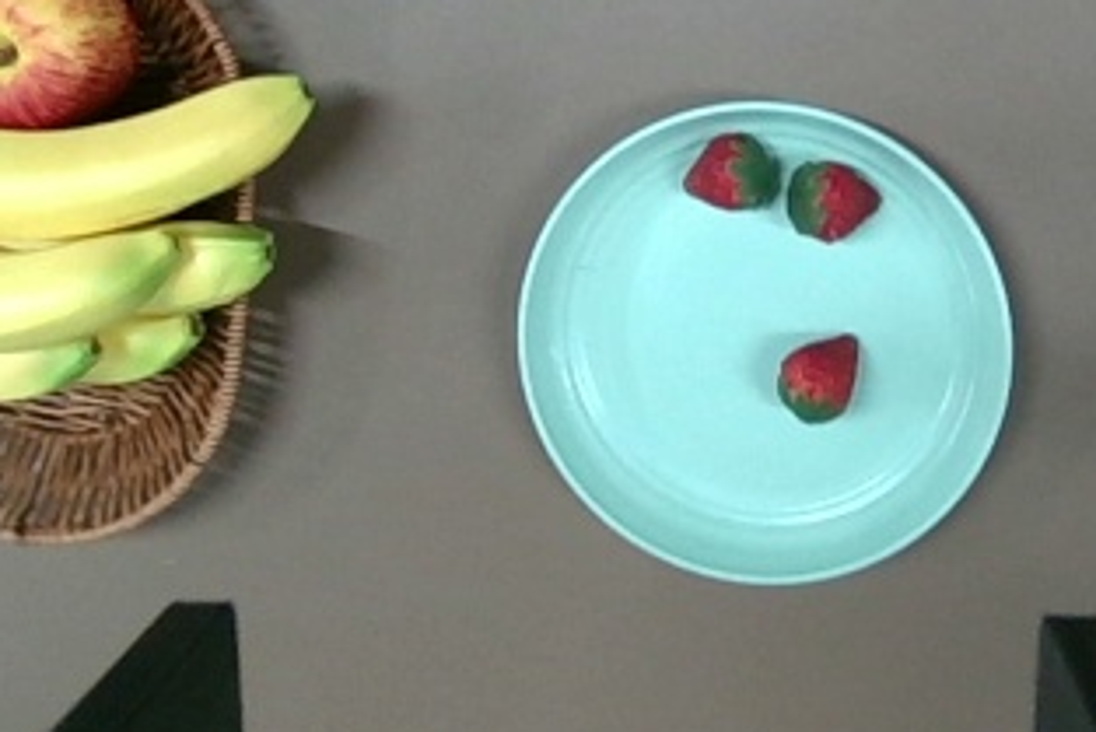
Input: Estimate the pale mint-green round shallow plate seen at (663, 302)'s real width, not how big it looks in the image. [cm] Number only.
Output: 19.8
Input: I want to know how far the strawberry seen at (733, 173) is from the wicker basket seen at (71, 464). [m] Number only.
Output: 0.333
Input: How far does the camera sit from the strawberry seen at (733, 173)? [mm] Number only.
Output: 527
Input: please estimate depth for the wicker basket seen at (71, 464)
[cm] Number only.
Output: 60.6
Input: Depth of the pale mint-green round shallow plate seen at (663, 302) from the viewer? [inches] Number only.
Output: 22.4
